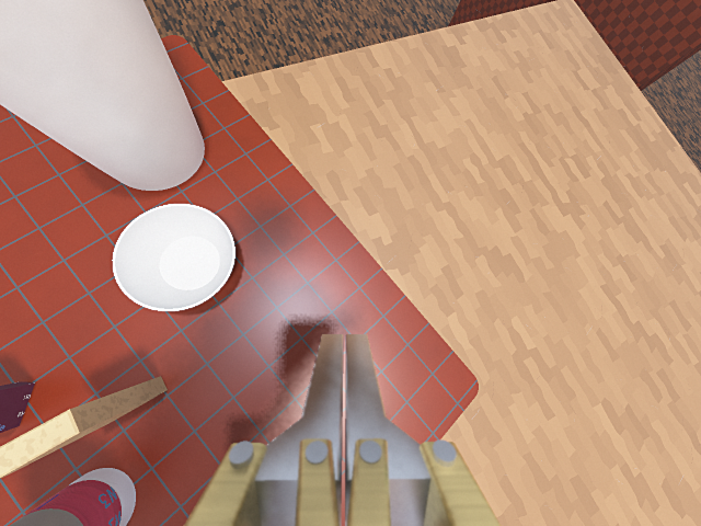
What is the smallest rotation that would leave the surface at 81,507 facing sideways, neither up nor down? 0 degrees.
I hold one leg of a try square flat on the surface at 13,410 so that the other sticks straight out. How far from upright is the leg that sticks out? 90 degrees.
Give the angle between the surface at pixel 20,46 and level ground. 89 degrees.
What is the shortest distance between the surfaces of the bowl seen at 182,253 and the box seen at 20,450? 0.05 meters.
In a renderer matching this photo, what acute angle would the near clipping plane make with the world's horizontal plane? 16 degrees.
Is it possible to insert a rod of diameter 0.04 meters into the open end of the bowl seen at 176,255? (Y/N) Y.
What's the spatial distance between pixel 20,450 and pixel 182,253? 0.13 meters.
